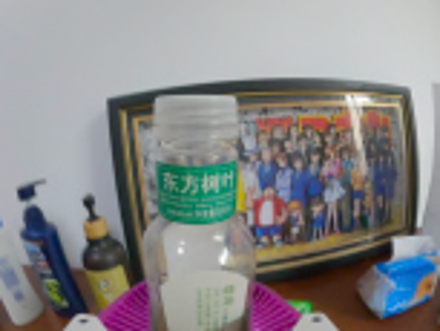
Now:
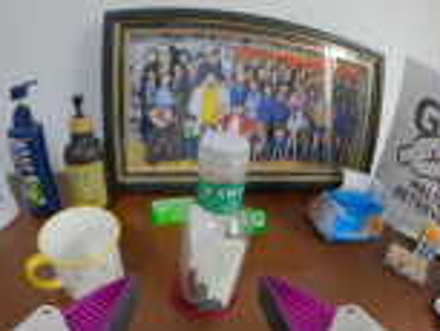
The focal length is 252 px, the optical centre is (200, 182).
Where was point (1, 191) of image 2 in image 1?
[21, 289]
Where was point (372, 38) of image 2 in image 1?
[392, 73]
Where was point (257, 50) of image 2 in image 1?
[279, 119]
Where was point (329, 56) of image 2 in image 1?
[353, 106]
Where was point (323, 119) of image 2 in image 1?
[361, 181]
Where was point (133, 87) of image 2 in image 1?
[151, 181]
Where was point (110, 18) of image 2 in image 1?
[114, 106]
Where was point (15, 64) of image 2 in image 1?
[28, 156]
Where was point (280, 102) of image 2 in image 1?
[313, 173]
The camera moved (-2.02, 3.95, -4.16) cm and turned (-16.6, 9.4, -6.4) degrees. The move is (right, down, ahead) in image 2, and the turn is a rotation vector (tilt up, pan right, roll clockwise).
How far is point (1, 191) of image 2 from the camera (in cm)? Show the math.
Same point in image 1: (21, 289)
Lens distortion: too large to triangulate
Depth: about 33.9 cm
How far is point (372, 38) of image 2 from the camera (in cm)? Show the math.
Same point in image 1: (392, 73)
Lens distortion: too large to triangulate
Depth: about 44.8 cm
